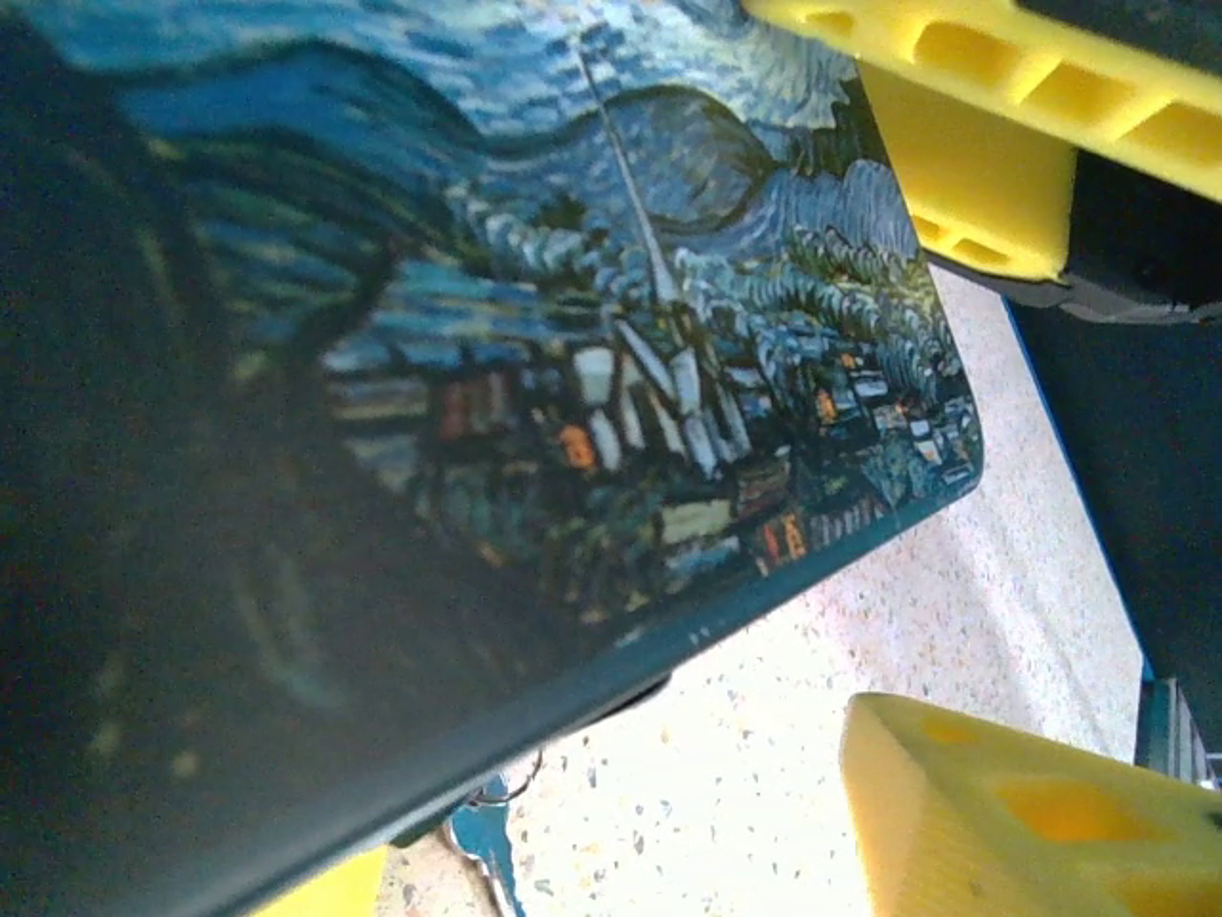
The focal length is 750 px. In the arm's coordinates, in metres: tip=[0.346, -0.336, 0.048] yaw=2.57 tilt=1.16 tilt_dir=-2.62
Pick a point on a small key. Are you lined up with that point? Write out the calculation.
Small key: at (482, 845)
Spot straight below the gripper: (453, 749)
Error right in the image ≈ 0.007 m
Error up in the image ≈ -0.013 m
Image right, in the arm's axes = (cos(yaw), sin(yaw)) = (cos(2.57), sin(2.57)) = (-0.841, 0.541)
Image up, in the arm's axes = (-sin(yaw), cos(yaw)) = (-0.541, -0.841)
Move = error right * image right + error up * image up = 0.007 * (-0.841, 0.541) + (-0.013) * (-0.541, -0.841) = (0.001, 0.015) m
Goal = tip + move = (0.346, -0.336) + (0.001, 0.015) = (0.347, -0.321) m
Length of the move = sqrt(0.001^2 + 0.015^2) = 0.015 m
Lined up (within 0.02 m)? 0.015 < 0.02, so yes
